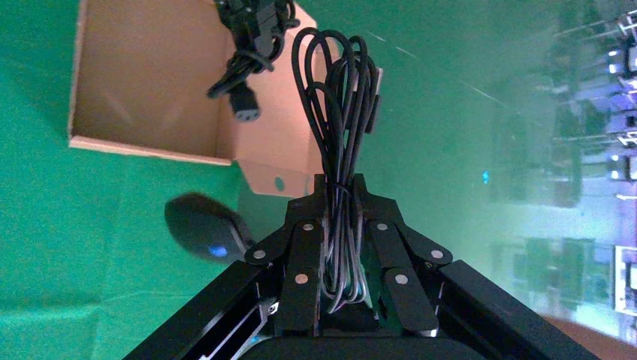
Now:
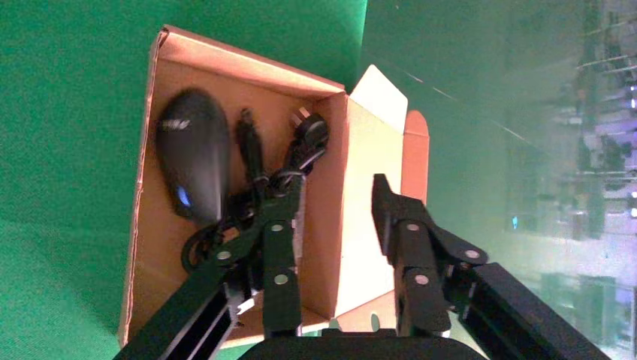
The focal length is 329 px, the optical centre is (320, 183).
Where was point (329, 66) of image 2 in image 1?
out of view
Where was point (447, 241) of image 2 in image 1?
on the gripper
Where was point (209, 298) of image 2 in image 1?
on the gripper
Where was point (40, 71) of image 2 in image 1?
out of view
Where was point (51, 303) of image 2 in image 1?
[38, 121]
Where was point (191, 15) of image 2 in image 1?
out of view
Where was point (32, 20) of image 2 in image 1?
out of view
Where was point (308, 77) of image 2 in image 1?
out of view
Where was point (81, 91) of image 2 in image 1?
out of view
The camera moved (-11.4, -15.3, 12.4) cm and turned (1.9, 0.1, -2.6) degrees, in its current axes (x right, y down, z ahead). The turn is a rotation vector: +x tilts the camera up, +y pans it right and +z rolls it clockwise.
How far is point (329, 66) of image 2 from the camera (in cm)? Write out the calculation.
Match in image 1: out of view, so can't triangulate
Depth by eye ~ 38.2 cm
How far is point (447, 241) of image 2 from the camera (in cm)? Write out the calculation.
Match in image 1: it moves with the camera, so can't triangulate
Depth by eye ~ 11.1 cm
